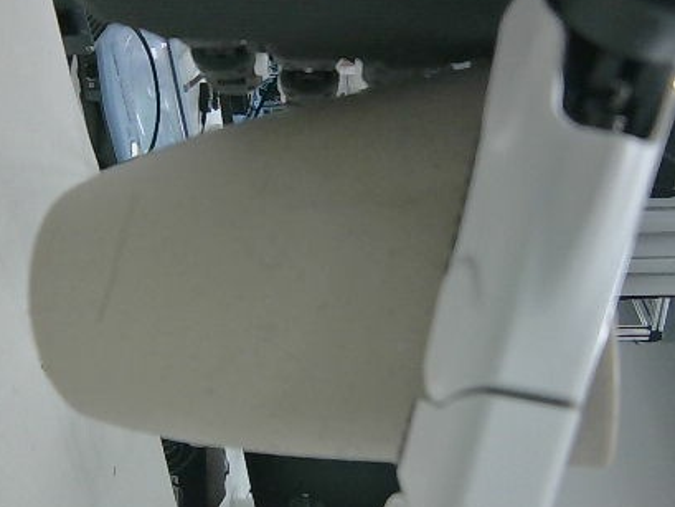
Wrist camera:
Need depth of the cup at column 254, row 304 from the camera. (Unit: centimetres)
11.8 cm
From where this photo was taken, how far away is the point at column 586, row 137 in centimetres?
7.5 cm
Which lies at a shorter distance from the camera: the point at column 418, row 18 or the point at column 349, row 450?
the point at column 418, row 18
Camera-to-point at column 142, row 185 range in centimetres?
13.6 cm
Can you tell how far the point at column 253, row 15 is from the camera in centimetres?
8.9 cm
